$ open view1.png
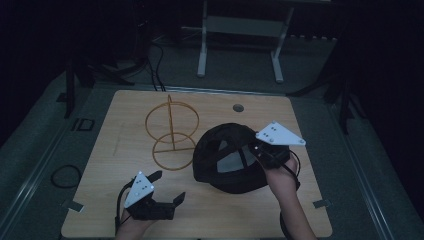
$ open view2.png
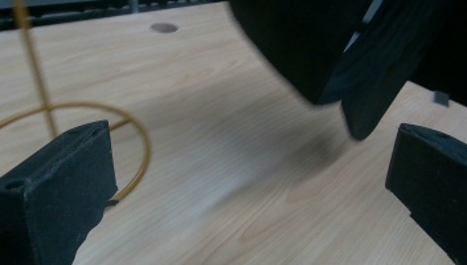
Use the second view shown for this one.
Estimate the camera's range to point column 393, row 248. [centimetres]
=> 23.8
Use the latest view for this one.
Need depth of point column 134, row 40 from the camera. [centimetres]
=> 46.8
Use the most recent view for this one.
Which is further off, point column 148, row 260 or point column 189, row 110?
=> point column 189, row 110
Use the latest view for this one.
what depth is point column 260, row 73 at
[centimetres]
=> 43.9
